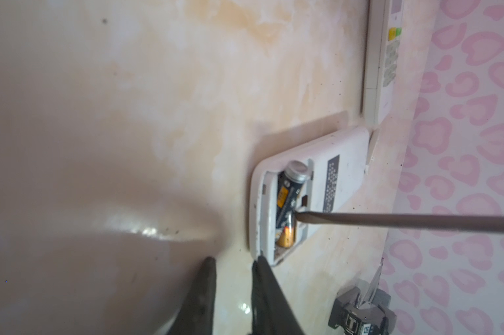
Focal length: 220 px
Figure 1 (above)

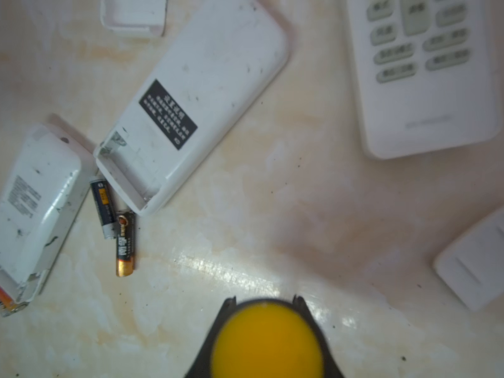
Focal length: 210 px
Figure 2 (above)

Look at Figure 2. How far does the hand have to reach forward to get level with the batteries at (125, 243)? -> 5.4 centimetres more.
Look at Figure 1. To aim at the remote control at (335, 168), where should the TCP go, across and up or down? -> I'd say 6.8 centimetres right and 1.0 centimetres up.
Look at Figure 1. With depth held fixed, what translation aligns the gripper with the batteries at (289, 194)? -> Slide 2.7 centimetres right and 2.1 centimetres up.
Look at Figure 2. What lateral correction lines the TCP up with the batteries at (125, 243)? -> My estimate is 9.2 centimetres left.
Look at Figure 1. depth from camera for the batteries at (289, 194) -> Around 10.5 centimetres.
